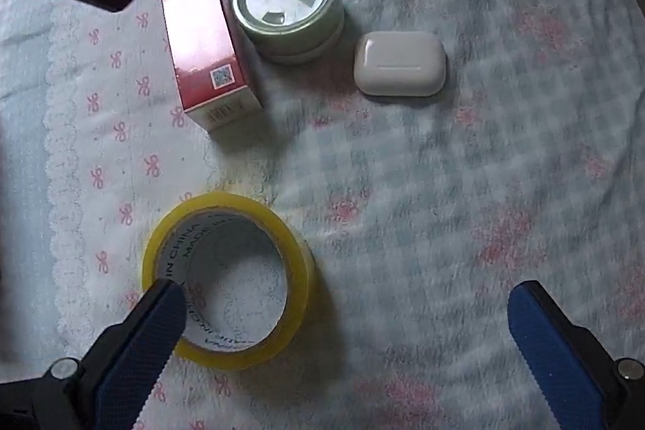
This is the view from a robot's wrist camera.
<question>Suppose the fingers open to 0.027 meters. Is the white earbud case at (400, 63) narrow enough to slip between them?
A: Yes
B: No</question>
<answer>B</answer>
<question>Keeping the red box at (209, 48) where it is, which way must the white earbud case at (400, 63) be moved to reach it, right or left?
A: left
B: right</question>
<answer>A</answer>
<question>Quick one: in the image, is the yellow tape roll right of the white earbud case at (400, 63) or left of it?
A: left
B: right</question>
<answer>A</answer>
